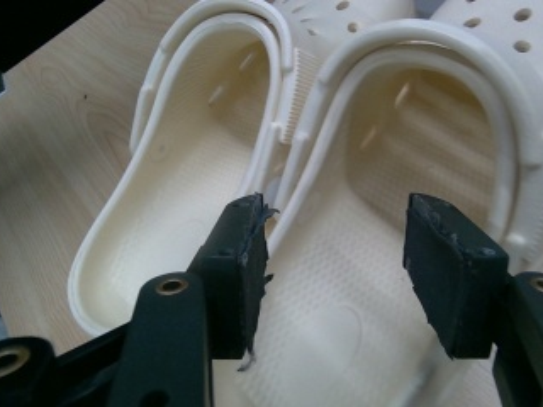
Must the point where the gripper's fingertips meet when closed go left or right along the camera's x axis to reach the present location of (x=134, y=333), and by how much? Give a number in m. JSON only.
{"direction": "left", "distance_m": 0.041}

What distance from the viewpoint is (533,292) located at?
0.203ft

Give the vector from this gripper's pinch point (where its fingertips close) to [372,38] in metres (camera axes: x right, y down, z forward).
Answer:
(0.012, -0.058, 0.000)

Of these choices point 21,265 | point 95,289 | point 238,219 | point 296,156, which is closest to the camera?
point 238,219

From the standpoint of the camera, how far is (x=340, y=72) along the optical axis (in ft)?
0.41

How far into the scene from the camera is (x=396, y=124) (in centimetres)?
21.3

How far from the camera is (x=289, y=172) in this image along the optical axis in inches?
5.80

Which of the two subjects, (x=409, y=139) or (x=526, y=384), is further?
(x=409, y=139)

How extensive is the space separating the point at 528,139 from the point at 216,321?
0.09 metres

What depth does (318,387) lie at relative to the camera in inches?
6.39

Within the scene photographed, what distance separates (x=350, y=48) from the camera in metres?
0.12

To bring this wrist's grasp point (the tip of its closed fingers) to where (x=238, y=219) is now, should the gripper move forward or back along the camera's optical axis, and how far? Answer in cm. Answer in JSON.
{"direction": "back", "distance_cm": 2.1}

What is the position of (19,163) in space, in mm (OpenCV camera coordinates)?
(-213, -34, 334)

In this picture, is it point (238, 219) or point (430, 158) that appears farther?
point (430, 158)

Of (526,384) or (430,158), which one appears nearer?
(526,384)

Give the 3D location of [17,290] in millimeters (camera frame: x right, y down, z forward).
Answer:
(-166, 58, 259)

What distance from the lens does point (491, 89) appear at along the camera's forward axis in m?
0.09

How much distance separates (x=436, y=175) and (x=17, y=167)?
0.34 metres

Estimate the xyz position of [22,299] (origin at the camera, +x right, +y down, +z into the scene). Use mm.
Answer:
(-160, 62, 253)

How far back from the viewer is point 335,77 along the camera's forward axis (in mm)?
127

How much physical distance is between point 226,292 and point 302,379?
0.368 feet

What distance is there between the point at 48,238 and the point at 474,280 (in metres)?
0.28

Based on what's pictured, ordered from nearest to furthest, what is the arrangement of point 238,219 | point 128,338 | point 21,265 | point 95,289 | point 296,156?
point 128,338 < point 238,219 < point 296,156 < point 95,289 < point 21,265

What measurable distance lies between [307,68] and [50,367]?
134mm

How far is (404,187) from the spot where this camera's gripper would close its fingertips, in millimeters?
106

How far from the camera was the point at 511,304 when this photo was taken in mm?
65

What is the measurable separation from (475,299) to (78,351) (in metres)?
0.07
